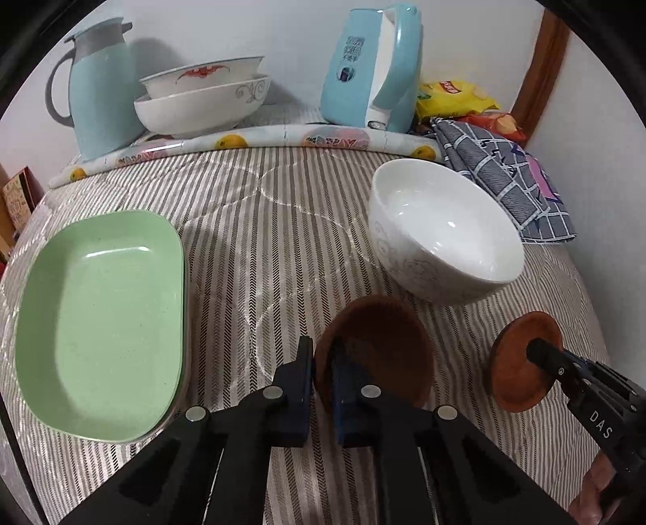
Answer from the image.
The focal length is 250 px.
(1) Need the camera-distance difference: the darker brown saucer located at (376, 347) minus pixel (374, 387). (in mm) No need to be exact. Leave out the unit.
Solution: 56
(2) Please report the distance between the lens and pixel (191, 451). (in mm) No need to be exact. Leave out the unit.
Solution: 48
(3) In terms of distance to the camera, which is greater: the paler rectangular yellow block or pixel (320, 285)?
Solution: Not in view
